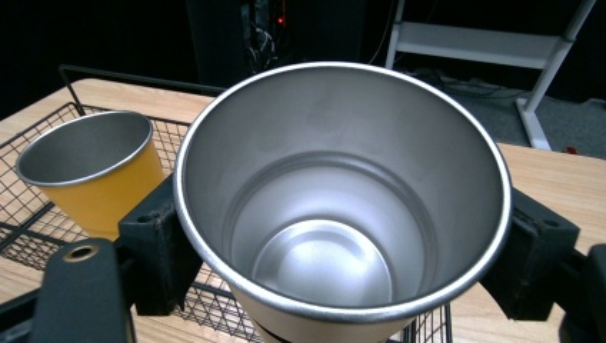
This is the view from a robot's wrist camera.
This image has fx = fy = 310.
Tell me the distance from the viewpoint to the held cup at (100, 177). (in centimetres) It's 18.9 cm away.
Tell me how far it is between the held cup at (100, 177) and point (353, 35). (in centimetres) Approximately 148.7 cm.
Find the depth of point (127, 226). (in centimetres) Depth: 6.2 cm.
Estimate the camera's range to point (182, 72). (in centimetres) About 154.1 cm.
